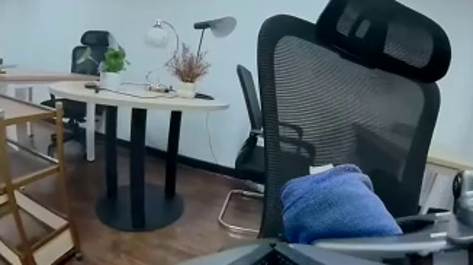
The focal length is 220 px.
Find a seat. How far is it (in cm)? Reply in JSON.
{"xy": [348, 86], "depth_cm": 42.5}
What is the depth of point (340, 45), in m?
0.40
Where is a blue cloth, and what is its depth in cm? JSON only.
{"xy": [335, 204], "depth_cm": 15.7}
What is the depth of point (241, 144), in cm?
192.5
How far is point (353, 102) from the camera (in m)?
0.43
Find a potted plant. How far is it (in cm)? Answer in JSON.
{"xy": [187, 65], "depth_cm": 102.6}
